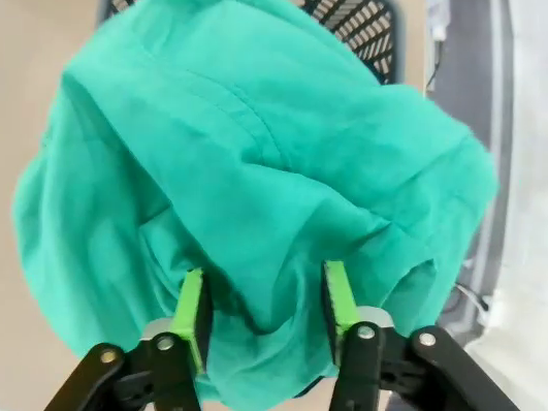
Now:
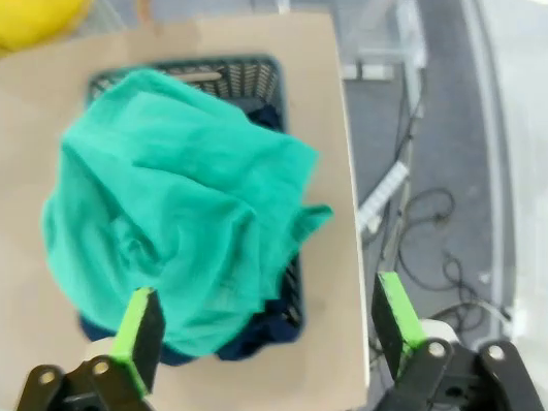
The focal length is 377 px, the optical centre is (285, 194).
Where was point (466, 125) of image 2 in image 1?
[474, 108]
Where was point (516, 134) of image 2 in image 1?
[523, 128]
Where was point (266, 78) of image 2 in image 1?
[361, 22]
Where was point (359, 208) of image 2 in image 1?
hidden
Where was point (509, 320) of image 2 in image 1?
[486, 309]
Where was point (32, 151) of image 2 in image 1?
[4, 78]
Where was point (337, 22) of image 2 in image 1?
out of view
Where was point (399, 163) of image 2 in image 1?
hidden
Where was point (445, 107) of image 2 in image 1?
[456, 86]
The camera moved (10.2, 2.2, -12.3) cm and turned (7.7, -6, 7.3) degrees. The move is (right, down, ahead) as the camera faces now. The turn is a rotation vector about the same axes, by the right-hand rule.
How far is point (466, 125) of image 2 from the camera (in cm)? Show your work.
Match in image 1: (474, 108)
Lens distortion: too large to triangulate
Depth by eye: about 147.1 cm
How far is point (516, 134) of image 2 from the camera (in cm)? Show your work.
Match in image 1: (523, 128)
Lens distortion: too large to triangulate
Depth by eye: about 135.8 cm
